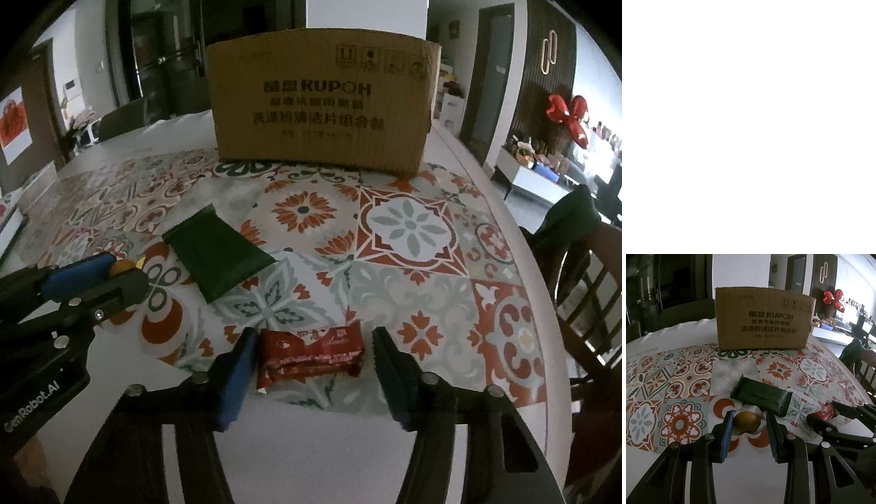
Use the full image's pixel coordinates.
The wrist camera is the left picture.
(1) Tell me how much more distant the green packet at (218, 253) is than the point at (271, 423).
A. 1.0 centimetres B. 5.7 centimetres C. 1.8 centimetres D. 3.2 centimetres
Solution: B. 5.7 centimetres
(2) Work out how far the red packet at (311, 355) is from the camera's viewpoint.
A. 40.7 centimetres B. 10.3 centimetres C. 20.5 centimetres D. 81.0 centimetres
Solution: B. 10.3 centimetres
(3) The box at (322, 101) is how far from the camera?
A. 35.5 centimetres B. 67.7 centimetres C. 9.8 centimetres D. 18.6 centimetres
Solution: D. 18.6 centimetres
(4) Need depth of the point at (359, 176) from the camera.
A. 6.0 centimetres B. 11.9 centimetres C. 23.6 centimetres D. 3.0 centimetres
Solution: C. 23.6 centimetres
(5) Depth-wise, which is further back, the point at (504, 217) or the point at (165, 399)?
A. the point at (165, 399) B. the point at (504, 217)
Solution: B. the point at (504, 217)
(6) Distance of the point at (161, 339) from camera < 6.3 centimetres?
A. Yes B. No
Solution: B. No
